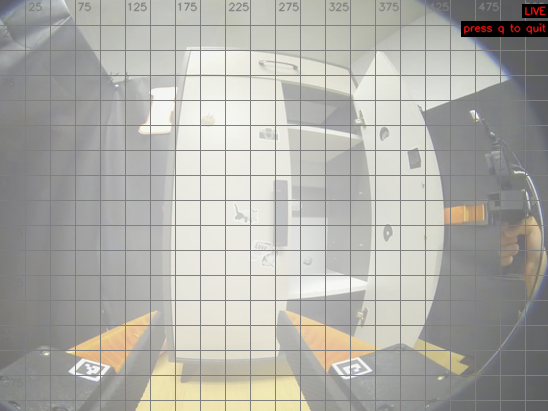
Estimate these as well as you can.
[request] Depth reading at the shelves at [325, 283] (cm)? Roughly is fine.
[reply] About 58 centimeters
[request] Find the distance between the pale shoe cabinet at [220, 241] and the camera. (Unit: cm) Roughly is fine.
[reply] About 43 centimeters
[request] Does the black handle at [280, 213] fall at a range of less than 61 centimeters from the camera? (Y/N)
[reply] Y
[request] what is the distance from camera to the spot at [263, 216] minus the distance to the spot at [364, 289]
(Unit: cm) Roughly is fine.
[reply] About -9 centimeters
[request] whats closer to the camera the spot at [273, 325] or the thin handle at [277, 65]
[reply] The spot at [273, 325]
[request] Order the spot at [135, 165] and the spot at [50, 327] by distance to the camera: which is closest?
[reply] The spot at [50, 327]
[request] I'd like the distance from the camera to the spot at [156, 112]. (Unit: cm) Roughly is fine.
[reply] About 85 centimeters
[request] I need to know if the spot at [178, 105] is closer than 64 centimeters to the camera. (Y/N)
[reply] Y
